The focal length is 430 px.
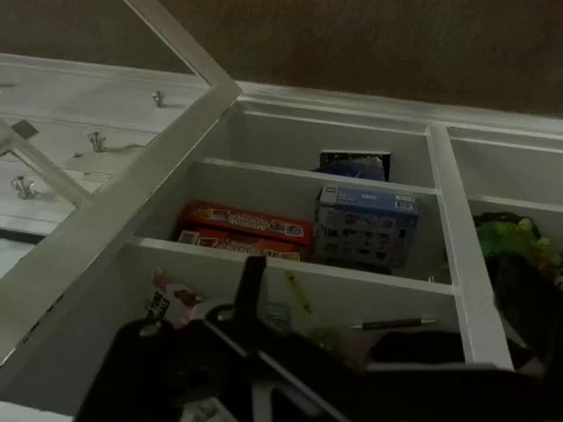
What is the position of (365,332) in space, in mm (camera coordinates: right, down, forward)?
(134, 195, 682)

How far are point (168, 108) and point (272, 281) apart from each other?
548 millimetres

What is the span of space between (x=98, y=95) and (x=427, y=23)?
839mm

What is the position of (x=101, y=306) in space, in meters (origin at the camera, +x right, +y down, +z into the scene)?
(-0.275, 0.147, 0.676)

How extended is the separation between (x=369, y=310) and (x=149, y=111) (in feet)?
2.18

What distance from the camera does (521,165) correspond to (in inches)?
42.91

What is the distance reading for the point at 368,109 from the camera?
1.15 m

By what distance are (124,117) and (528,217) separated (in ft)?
2.84

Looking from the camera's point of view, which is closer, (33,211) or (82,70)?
(33,211)

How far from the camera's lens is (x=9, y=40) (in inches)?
52.72

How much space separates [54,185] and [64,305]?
0.17 metres

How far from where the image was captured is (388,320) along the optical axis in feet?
2.17

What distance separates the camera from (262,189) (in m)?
0.93

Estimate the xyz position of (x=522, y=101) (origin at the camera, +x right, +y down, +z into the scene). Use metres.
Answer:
(0.635, -0.290, 1.107)

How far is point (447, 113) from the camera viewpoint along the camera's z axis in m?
1.13

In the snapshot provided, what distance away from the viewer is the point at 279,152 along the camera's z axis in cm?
121.6

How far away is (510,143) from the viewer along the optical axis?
1.08m

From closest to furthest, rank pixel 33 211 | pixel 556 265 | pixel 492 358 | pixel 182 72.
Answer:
pixel 492 358, pixel 33 211, pixel 556 265, pixel 182 72

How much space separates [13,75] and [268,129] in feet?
2.36

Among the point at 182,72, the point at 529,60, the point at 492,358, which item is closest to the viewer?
the point at 492,358

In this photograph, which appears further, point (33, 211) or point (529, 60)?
point (529, 60)

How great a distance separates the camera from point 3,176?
0.63 meters

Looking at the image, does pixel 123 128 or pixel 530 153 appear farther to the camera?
pixel 530 153
